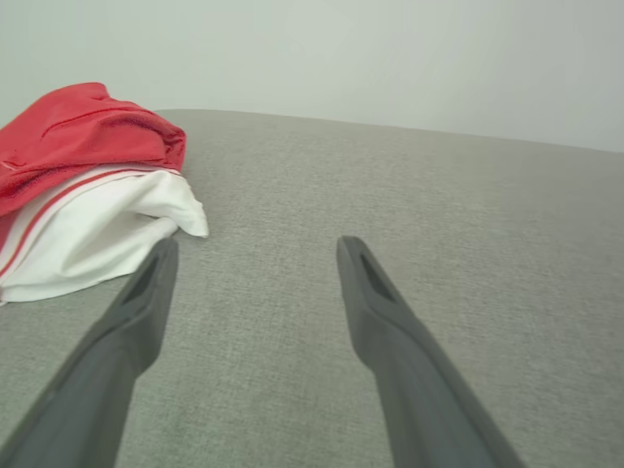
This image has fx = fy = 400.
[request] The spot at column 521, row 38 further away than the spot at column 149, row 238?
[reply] yep
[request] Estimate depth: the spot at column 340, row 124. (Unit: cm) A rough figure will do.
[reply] 44
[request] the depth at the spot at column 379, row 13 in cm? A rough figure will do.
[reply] 56
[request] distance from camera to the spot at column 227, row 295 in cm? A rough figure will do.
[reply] 22
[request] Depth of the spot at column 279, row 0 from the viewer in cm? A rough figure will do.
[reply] 56
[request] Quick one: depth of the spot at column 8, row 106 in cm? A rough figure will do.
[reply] 68
